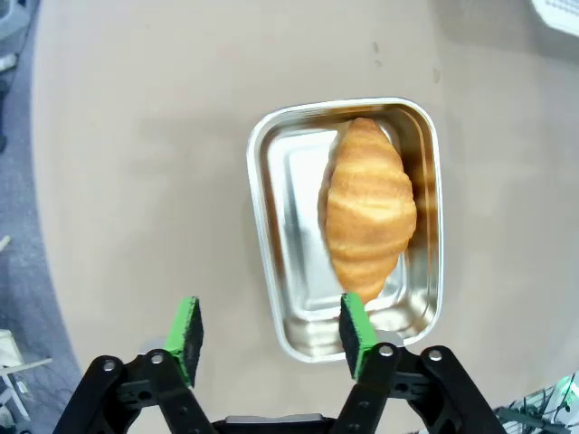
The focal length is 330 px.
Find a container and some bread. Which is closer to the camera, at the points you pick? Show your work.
Container: pixel (290, 140), depth ≈ 25.3 cm
Bread: pixel (368, 216), depth ≈ 22.0 cm
Comparison: 22.0 < 25.3
Closer: bread
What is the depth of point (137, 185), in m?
0.256
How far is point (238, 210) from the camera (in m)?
0.264
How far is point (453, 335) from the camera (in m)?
0.304
